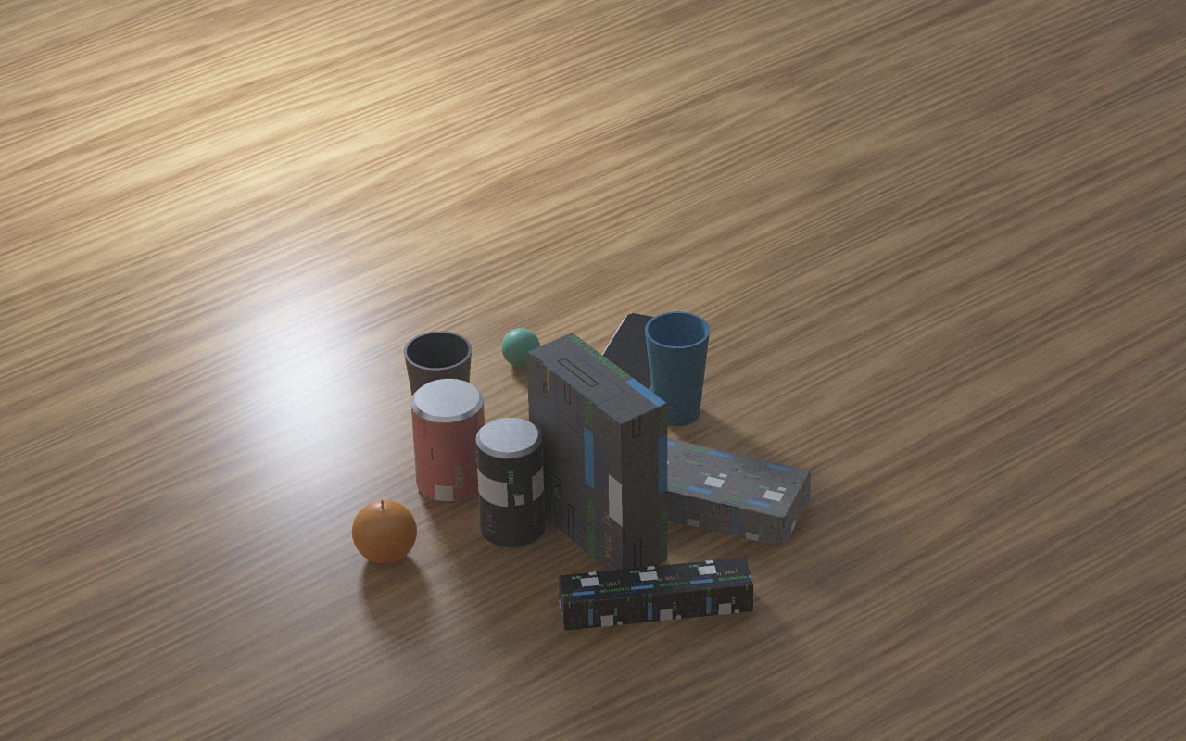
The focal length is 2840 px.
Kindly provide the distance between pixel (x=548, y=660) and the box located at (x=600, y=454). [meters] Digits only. 0.21
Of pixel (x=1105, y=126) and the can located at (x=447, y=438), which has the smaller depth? can located at (x=447, y=438)
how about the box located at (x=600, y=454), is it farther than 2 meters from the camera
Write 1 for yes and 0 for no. 1
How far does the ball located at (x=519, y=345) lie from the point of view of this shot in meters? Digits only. 3.10
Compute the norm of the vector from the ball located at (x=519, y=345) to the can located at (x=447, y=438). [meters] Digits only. 0.25
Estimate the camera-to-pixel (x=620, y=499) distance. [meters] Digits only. 2.77
